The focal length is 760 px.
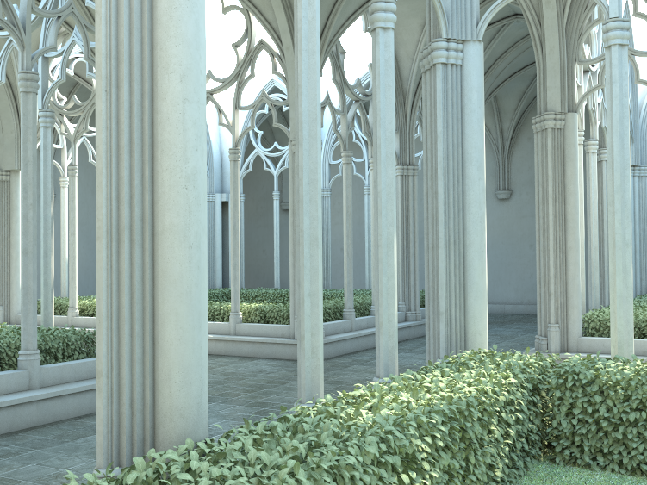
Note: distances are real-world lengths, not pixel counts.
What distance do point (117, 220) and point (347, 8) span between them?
38.0 ft

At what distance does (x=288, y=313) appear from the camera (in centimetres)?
1498

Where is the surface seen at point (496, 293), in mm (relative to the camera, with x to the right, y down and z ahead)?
(5749, 1689, 25412)

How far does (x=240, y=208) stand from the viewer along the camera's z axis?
83.8 feet

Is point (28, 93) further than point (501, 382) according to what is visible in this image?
Yes

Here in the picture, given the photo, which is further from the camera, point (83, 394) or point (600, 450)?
point (83, 394)

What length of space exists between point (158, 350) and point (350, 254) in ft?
39.3

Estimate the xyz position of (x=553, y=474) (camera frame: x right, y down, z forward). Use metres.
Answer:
(1.85, 1.87, 6.16)

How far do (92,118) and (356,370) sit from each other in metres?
17.5

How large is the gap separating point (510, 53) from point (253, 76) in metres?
8.61

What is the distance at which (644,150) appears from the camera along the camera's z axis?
758 inches

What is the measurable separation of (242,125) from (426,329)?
1831 cm

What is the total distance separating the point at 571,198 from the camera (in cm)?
1184

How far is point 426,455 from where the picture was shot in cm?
436

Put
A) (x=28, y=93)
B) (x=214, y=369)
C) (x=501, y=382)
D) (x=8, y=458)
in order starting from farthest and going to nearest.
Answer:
1. (x=214, y=369)
2. (x=28, y=93)
3. (x=8, y=458)
4. (x=501, y=382)

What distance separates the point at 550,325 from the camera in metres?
11.7

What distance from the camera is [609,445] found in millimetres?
6236

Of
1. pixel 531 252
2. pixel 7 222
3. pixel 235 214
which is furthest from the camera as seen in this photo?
pixel 531 252

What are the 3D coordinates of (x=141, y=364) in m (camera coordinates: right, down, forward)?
(-0.92, 0.62, 3.84)

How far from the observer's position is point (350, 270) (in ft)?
51.6

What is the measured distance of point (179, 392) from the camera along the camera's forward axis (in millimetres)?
3820

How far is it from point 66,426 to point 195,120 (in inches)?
225

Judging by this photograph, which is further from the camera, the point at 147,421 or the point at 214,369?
the point at 214,369
